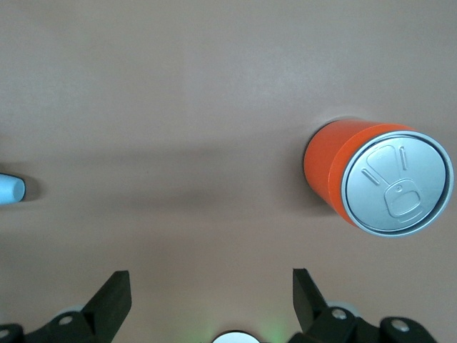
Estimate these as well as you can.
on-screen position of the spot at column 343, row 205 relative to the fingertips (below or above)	above
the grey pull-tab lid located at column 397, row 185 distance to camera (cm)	40.7
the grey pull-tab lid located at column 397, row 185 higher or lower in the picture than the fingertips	higher
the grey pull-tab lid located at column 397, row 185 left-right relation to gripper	right
